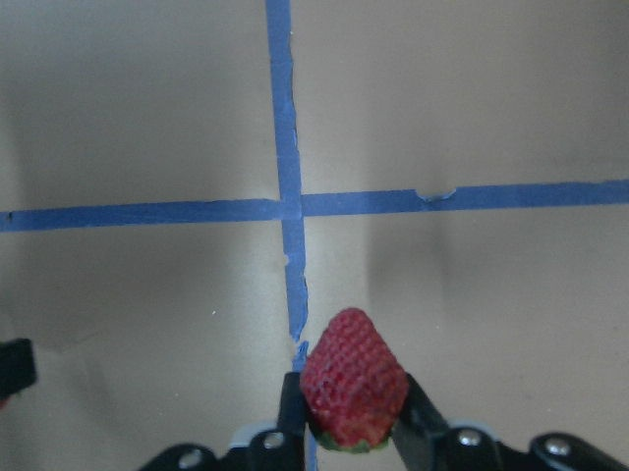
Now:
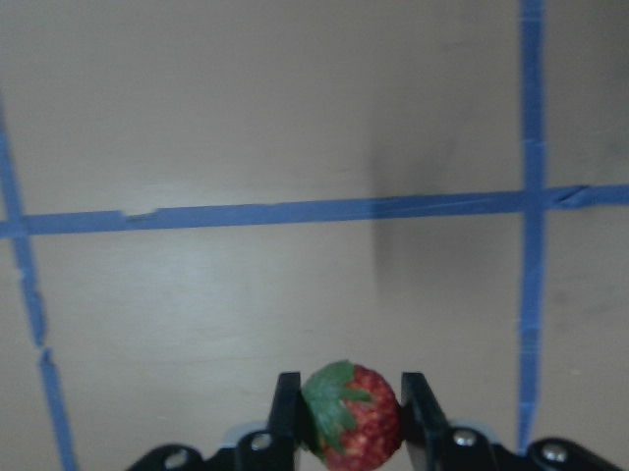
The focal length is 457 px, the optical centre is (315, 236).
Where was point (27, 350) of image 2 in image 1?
[283, 344]
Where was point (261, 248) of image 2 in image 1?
[575, 233]
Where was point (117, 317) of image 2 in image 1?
[393, 309]
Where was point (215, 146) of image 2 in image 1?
[536, 116]
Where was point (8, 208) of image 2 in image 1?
[283, 186]
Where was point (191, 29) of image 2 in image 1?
out of view
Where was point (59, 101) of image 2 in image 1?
[358, 66]
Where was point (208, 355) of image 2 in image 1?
[494, 354]
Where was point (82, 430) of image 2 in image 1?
hidden
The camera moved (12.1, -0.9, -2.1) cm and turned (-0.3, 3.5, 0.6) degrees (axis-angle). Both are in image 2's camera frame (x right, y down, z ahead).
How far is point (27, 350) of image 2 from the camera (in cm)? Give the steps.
Same point in image 1: (283, 344)
Lens distortion: small
Corrected for the turn = (283, 344) rotated by (0.3, -3.5, -0.6) degrees = (256, 343)
Disparity in x = 256 - 27 = 229 px
Pixels from centre = 256 - 315 = -59 px
Depth = (focal length × move right - pixels from centre × move ahead) / disparity = (457 × 12.1 - (-59) × (-2.1)) / 229 = (5529.7 - 123.9) / 229 = 5405.8 / 229 = 23.6 cm
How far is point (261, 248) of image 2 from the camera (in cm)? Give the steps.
Same point in image 1: (575, 233)
Lens distortion: small
Corrected for the turn = (575, 233) rotated by (0.3, -3.5, -0.6) degrees = (539, 228)
Disparity in x = 539 - 261 = 278 px
Pixels from centre = 539 - 315 = 224 px
Depth = (focal length × move right - pixels from centre × move ahead) / disparity = (457 × 12.1 - 224 × (-2.1)) / 278 = (5529.7 - (-470.4)) / 278 = 6000.1 / 278 = 21.6 cm
